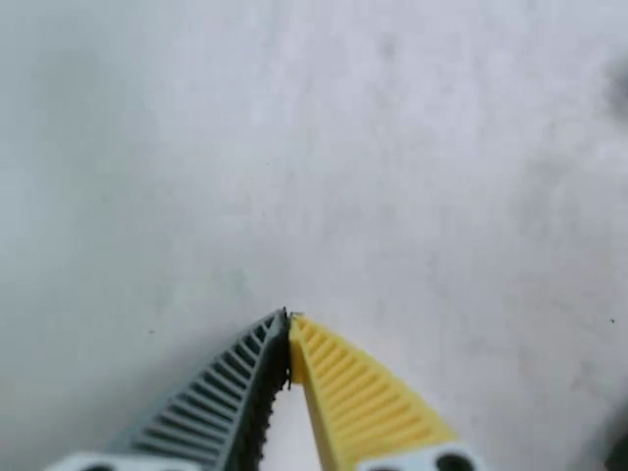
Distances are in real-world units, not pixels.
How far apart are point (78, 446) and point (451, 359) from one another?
0.387 feet

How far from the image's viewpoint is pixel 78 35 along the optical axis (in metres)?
0.164

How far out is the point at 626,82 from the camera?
0.157m

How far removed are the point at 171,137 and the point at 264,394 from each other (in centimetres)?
9.8

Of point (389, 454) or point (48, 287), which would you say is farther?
point (48, 287)

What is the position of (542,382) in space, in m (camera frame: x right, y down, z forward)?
(0.070, 0.045, 0.138)

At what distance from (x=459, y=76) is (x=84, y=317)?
0.152 m

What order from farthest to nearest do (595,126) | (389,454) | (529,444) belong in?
(595,126) → (529,444) → (389,454)

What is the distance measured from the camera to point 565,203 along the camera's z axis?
0.488 ft

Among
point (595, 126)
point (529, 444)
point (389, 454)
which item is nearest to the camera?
point (389, 454)

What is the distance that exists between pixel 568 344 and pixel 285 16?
0.490ft

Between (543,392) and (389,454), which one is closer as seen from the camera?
(389,454)

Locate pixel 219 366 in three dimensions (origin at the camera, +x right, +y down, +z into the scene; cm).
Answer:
(-2.2, 2.9, 10.1)

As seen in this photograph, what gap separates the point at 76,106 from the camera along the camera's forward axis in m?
0.158

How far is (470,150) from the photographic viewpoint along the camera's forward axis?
153 mm

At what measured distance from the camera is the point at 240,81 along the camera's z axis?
0.524 ft

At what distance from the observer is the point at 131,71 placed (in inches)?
6.34

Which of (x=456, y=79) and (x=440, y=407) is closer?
(x=440, y=407)

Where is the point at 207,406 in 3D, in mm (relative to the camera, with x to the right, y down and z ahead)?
(-21, 34, 88)

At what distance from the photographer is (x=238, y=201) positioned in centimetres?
15.1

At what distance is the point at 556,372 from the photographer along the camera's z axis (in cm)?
13.8

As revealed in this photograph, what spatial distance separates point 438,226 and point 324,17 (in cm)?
8.8
